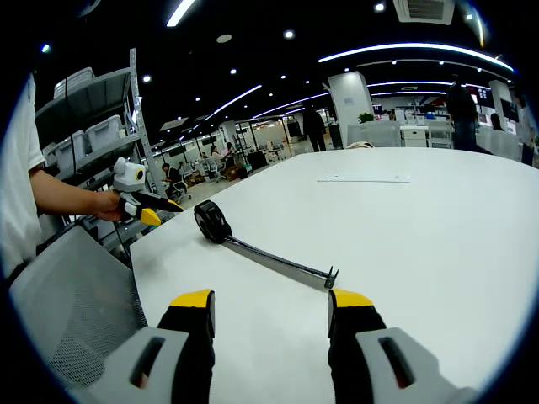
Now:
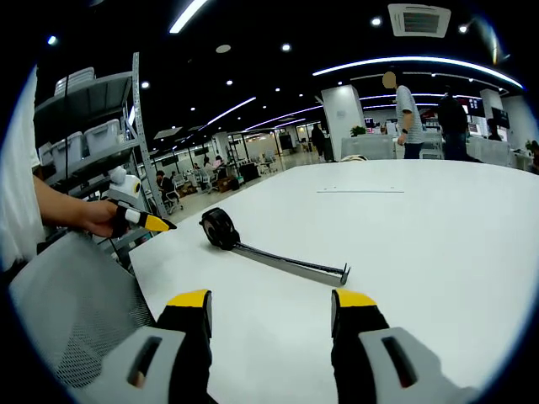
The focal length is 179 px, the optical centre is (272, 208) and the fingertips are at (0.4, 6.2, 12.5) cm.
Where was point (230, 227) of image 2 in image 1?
[221, 220]
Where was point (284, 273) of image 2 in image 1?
[268, 271]
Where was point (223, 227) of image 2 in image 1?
[213, 221]
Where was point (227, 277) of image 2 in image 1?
[219, 271]
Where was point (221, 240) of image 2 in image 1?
[212, 233]
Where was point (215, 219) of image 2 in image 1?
[205, 212]
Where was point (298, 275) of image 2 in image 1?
[282, 274]
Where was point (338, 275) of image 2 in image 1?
[324, 277]
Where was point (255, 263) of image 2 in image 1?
[243, 258]
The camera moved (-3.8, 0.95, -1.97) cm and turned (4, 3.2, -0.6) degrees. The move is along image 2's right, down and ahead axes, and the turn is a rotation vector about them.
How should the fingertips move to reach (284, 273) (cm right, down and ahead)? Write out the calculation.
In image 1: (268, 271)
Lens distortion: small
Without the rotation = (268, 271) rotated by (-4, -3.2, 0.6) degrees = (257, 286)
Parallax in x = 257 - 284 = -27 px
Pixels from centre = 257 - 272 = -15 px
Depth = (focal length × move right - pixels from centre × move ahead) / parallax = (179 × (-3.8) - (-15) × (-1.97)) / (-27) = (-680.2 - 29.55) / (-27) = -709.75 / (-27) = 26.3 cm
Right of the camera ≈ 1.9 cm
Down from the camera ≈ 10.1 cm
From the fingertips = (right, down, depth) - fingertips = (1.9, 10.1, 26.3) - (0.4, 6.2, 12.5) = (1.5, 3.9, 13.8) cm
Between the fingers? no
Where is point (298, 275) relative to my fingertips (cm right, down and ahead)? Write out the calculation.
In image 1: (282, 274)
Lens distortion: small
Without the rotation = (282, 274) rotated by (-4, -3.2, 0.6) degrees = (271, 289)
Parallax in x = 271 - 298 = -27 px
Pixels from centre = 271 - 272 = -1 px
Depth = (focal length × move right - pixels from centre × move ahead) / parallax = (179 × (-3.8) - (-1) × (-1.97)) / (-27) = (-680.2 - 1.97) / (-27) = -682.17 / (-27) = 25.3 cm
Right of the camera ≈ 4.0 cm
Down from the camera ≈ 10.0 cm
From the fingertips = (right, down, depth) - fingertips = (4.0, 10.0, 25.3) - (0.4, 6.2, 12.5) = (3.6, 3.8, 12.8) cm
Between the fingers? no
